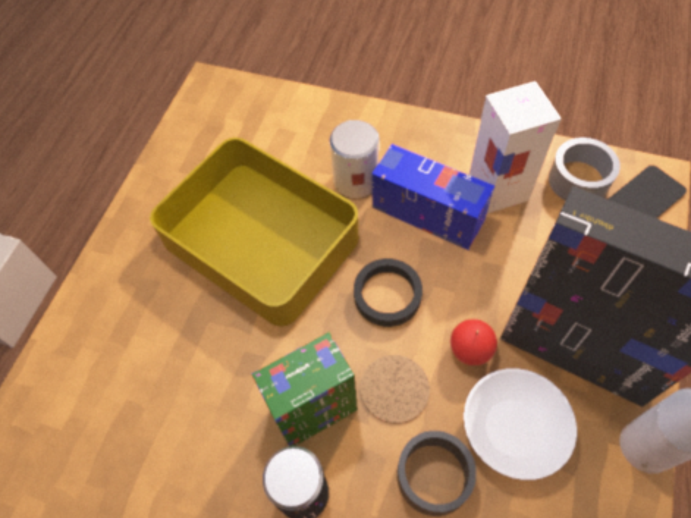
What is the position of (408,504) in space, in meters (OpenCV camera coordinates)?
(0.077, 0.301, 0.755)

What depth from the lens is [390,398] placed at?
0.817 meters

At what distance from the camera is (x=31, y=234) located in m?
1.852

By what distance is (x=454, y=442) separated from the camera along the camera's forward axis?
2.441ft

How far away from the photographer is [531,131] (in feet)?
2.628

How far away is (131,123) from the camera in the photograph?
6.736 ft

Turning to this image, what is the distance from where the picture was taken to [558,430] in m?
0.777

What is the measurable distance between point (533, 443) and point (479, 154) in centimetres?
41.4

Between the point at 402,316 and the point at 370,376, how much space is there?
0.310 feet

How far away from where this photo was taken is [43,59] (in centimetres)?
222.6

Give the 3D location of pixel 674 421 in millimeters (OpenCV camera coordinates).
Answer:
(346, 171, 650)

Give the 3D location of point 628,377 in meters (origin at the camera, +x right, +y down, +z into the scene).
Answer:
(0.349, 0.146, 0.758)

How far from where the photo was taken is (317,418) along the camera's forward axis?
748mm

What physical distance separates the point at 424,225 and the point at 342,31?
60.10 inches

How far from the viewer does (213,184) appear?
99.1cm
